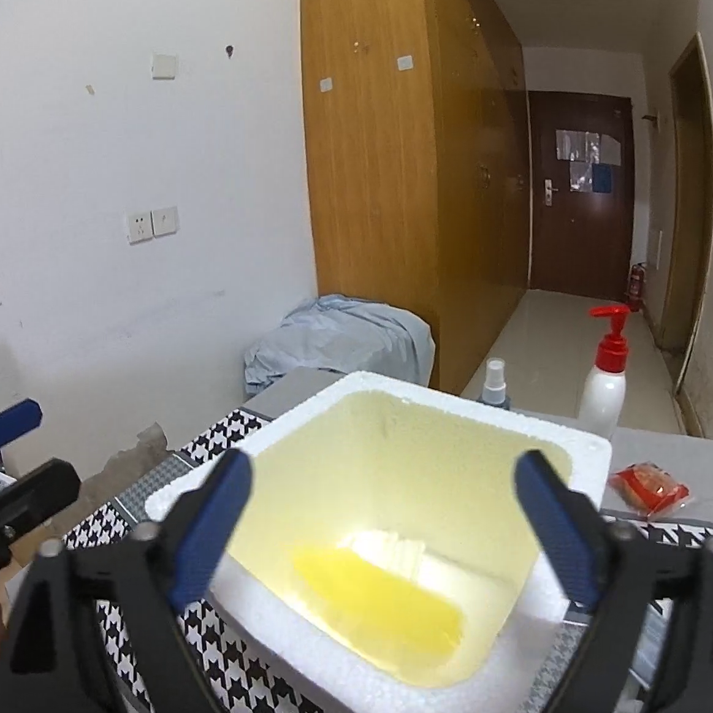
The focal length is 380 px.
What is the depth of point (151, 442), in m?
1.040
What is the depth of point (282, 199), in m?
1.397
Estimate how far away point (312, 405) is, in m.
0.232
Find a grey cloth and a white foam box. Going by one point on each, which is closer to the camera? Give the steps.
Grey cloth: pixel (336, 333), depth ~ 137.8 cm
White foam box: pixel (376, 457), depth ~ 26.4 cm
Comparison: 26.4 < 137.8
Closer: white foam box
